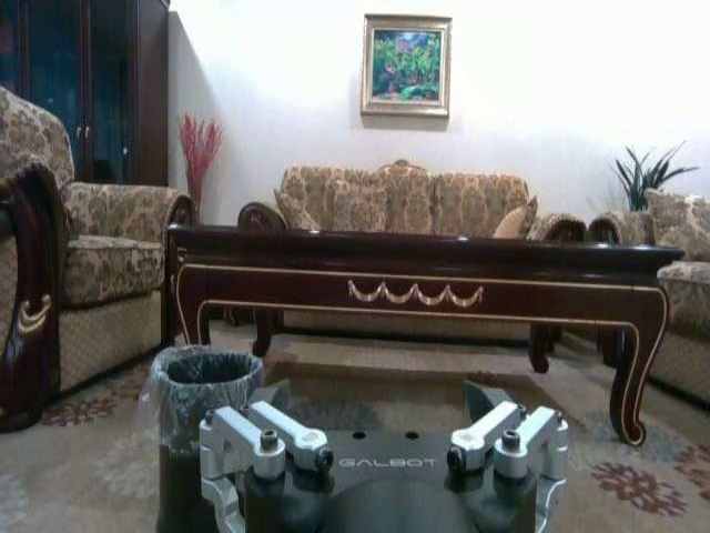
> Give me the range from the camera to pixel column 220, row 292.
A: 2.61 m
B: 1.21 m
B
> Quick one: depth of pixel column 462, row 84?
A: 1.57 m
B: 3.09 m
B
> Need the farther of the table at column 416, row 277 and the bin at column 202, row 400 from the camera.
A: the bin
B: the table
B
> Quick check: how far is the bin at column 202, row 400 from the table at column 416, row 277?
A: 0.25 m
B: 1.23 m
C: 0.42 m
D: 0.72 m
D
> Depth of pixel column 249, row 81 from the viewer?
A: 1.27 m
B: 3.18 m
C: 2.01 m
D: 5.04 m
B
